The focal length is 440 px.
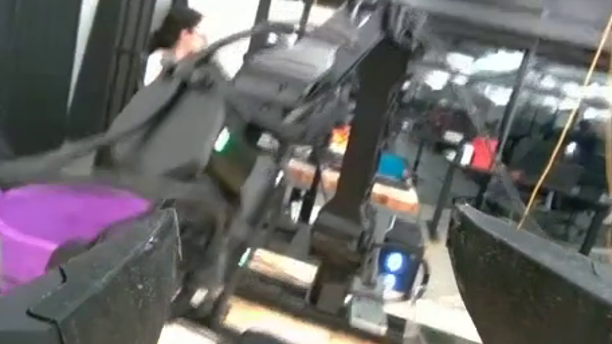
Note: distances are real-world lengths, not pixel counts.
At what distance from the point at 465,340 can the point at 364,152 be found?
0.311 metres

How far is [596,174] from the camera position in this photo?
395.0cm

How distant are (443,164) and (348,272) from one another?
12.740 ft

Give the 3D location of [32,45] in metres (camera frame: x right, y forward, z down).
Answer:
(-1.836, 2.770, -0.851)

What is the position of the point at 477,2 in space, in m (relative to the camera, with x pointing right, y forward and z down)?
(1.549, 3.977, -1.546)

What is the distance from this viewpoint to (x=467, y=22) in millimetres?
4014

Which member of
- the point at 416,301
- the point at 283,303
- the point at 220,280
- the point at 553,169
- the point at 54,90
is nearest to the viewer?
the point at 220,280

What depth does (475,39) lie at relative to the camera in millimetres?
4052

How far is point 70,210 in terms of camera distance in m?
0.481

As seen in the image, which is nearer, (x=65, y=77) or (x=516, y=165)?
(x=65, y=77)

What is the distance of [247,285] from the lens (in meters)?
0.619

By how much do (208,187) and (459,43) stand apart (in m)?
4.273

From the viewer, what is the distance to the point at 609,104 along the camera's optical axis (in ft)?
13.181

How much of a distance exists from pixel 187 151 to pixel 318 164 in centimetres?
138.8

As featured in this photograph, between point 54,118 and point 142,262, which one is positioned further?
point 54,118

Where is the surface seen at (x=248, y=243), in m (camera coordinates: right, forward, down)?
(-0.038, 0.287, 0.047)

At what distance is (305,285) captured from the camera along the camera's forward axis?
2.206ft

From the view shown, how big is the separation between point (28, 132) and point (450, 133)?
3.554 meters

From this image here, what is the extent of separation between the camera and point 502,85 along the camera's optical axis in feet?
13.482

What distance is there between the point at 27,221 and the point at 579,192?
4.295m

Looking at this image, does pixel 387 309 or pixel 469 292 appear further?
pixel 387 309

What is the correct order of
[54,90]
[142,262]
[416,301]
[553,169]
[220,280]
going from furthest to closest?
[553,169] → [54,90] → [416,301] → [220,280] → [142,262]

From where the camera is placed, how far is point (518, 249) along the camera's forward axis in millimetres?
83
